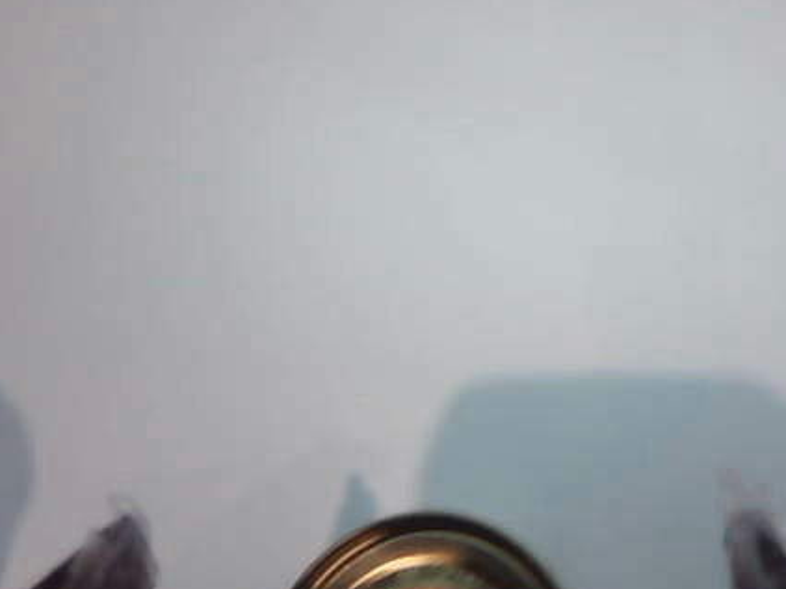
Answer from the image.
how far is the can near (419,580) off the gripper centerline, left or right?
Around 0.8 centimeters to the left.
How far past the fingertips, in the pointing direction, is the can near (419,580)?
2.6 centimeters or so.
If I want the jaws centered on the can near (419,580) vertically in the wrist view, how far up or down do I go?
Moving 4.8 centimeters down aligns it.
